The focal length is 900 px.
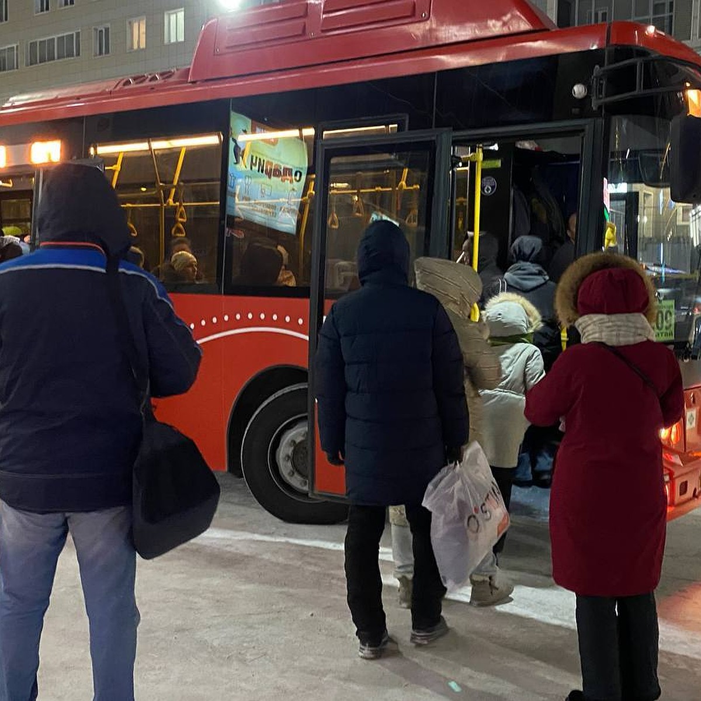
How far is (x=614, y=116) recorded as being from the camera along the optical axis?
4.96 m

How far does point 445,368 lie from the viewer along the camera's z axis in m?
3.79

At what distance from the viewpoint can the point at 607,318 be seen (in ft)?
10.4

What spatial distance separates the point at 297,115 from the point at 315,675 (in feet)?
12.3

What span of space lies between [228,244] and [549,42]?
8.26 ft

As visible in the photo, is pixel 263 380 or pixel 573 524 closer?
pixel 573 524

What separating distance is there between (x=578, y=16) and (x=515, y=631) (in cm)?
2177

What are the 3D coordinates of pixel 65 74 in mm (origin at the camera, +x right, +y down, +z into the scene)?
(-10726, -10375, 33781)

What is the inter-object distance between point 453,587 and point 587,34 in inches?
124

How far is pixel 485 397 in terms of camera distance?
490cm

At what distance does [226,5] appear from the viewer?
3084 cm

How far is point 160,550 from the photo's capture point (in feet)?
8.90

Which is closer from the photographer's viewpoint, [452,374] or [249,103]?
[452,374]

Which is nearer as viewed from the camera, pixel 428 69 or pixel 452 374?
pixel 452 374

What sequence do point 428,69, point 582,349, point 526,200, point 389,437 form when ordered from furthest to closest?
point 526,200 → point 428,69 → point 389,437 → point 582,349

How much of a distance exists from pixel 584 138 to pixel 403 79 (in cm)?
127

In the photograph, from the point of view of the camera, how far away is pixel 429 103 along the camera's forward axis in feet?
18.1

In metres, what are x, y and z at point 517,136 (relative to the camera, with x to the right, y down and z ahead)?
(0.97, -1.24, 5.22)

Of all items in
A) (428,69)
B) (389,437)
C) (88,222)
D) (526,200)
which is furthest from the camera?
(526,200)

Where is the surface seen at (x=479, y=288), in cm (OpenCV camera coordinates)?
(61, -29, 427)

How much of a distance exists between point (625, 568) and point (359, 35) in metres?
4.14

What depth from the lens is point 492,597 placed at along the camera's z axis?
15.1 ft

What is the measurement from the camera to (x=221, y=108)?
6.39 metres
